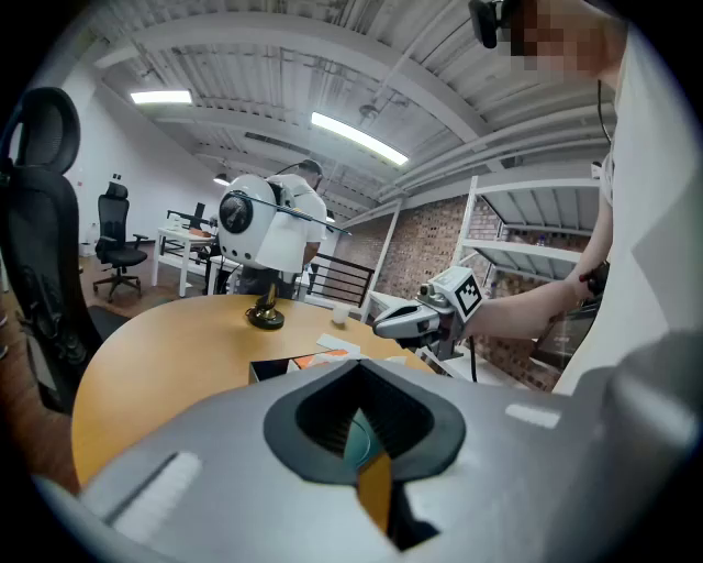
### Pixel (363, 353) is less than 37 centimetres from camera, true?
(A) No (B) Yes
(A) No

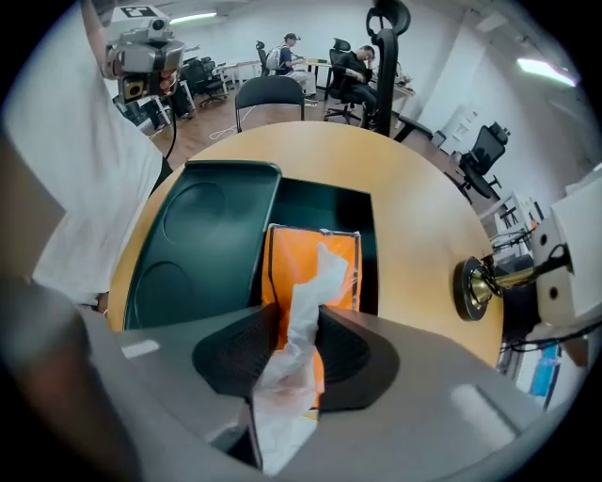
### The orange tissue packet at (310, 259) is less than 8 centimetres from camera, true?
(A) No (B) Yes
(A) No

